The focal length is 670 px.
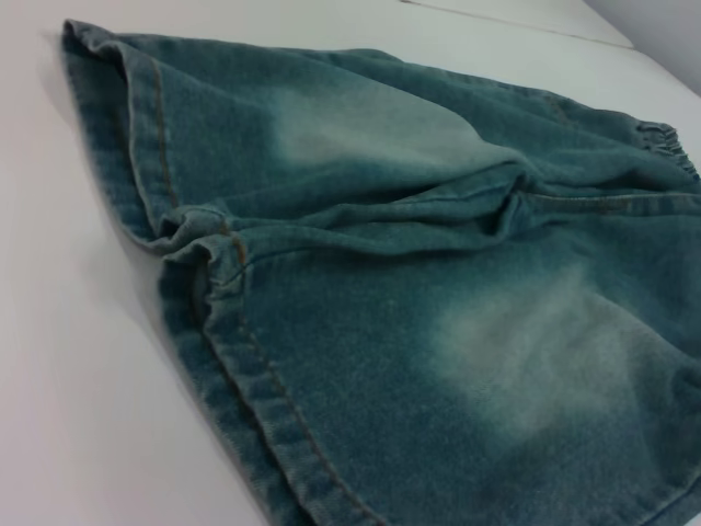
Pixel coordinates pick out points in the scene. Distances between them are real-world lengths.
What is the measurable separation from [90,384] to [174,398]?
1.05 inches

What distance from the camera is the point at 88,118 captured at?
0.980 ft

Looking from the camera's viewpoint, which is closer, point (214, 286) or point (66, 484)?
point (66, 484)

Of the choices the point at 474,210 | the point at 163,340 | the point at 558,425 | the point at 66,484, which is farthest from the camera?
the point at 474,210

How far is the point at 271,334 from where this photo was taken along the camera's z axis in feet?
0.829

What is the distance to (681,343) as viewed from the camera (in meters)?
0.375

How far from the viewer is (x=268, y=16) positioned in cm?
45.4

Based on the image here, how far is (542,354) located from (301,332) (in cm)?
12.5

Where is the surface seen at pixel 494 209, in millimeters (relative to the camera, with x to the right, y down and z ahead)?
(84, -32, 373)

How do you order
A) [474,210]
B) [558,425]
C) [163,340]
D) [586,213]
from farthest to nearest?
1. [586,213]
2. [474,210]
3. [558,425]
4. [163,340]

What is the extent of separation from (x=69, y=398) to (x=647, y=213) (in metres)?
0.392

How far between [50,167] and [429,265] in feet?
0.575

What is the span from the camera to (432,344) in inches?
11.42

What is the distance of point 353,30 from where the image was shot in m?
0.505

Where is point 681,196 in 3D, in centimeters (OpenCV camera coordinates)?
(23.6, -4.9, 47.0)

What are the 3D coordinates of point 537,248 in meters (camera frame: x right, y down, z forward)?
(0.112, -0.011, 0.386)

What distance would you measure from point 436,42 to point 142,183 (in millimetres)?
364

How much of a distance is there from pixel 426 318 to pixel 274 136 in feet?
0.411

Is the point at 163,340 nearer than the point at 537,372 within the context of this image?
Yes

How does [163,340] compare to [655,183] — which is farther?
[655,183]

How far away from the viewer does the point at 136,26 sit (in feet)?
1.211

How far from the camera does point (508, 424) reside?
0.903 ft

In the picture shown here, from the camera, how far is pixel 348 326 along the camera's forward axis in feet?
0.904
